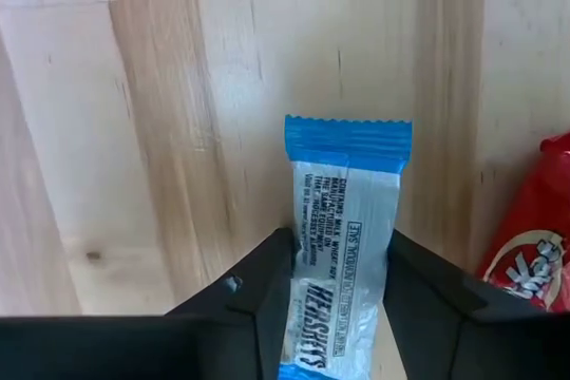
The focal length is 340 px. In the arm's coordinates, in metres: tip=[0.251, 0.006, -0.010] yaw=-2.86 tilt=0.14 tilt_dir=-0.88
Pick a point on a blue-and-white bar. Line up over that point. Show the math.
Blue-and-white bar: at (337, 306)
Where the gripper would land: (341, 246)
Gap right in the picture ≈ -0.001 m
Gap up in the picture ≈ -0.010 m
Picture right, in the arm's axes = (cos(yaw), sin(yaw)) = (cos(-2.86), sin(-2.86)) = (-0.961, -0.278)
Picture up, in the arm's axes = (-sin(yaw), cos(yaw)) = (0.278, -0.961)
Move = gap right · picture right + gap up · picture up = -0.001 · (-0.961, -0.278) + (-0.010) · (0.278, -0.961) = (-0.002, 0.010) m
New position = tip + move = (0.251, 0.006) + (-0.002, 0.010) = (0.249, 0.016) m
Length of the move = √((-0.002)² + 0.010²) = 0.010 m
Lined up before moving (within 0.02 m)? 0.010 < 0.02, so yes
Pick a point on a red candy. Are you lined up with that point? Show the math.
Red candy: at (558, 238)
Where the gripper would land: (341, 246)
Gap right in the picture ≈ 0.057 m
Gap up in the picture ≈ 0.011 m
Picture right, in the arm's axes = (cos(yaw), sin(yaw)) = (cos(-2.86), sin(-2.86)) = (-0.961, -0.278)
Picture up, in the arm's axes = (-sin(yaw), cos(yaw)) = (0.278, -0.961)
Move = gap right · picture right + gap up · picture up = 0.057 · (-0.961, -0.278) + 0.011 · (0.278, -0.961) = (-0.052, -0.026) m
New position = tip + move = (0.251, 0.006) + (-0.052, -0.026) = (0.199, -0.020) m
Length of the move = √((-0.052)² + (-0.026)²) = 0.058 m
Lined up (within 0.02 m)? 0.058 ≥ 0.02, so no
